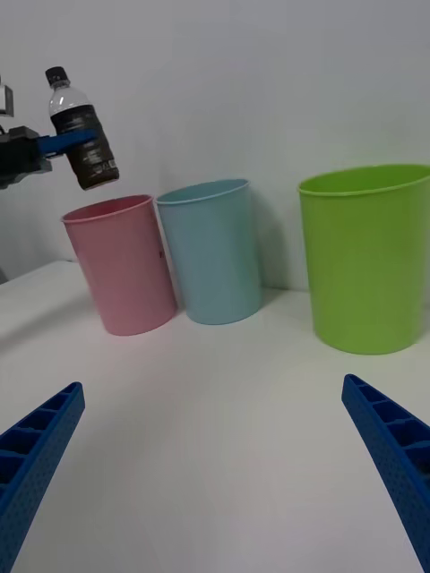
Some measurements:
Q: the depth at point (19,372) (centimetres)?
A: Its depth is about 60.3 centimetres.
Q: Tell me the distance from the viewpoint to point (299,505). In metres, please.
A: Maybe 0.318 metres.
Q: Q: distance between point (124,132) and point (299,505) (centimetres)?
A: Roughly 69.4 centimetres in a straight line.
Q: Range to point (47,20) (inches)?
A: Its depth is about 27.3 inches.
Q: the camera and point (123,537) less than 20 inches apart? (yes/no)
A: yes
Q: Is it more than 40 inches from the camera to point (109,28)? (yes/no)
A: no
